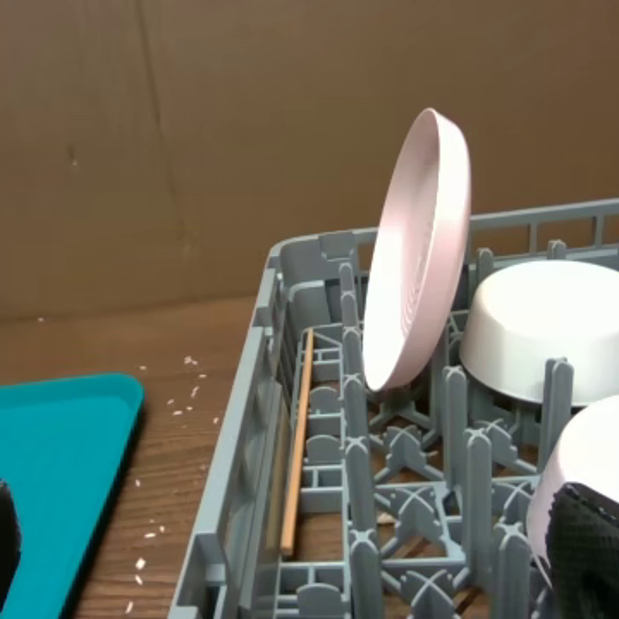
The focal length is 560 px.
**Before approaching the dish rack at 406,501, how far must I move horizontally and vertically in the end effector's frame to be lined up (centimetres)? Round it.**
Right: 6 cm, down: 14 cm

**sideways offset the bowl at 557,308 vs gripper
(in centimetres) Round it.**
Right: 16 cm

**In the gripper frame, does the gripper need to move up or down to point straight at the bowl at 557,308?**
Down

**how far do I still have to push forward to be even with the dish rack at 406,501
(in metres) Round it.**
About 0.15 m

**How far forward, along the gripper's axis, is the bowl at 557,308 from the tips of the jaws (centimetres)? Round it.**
About 22 cm

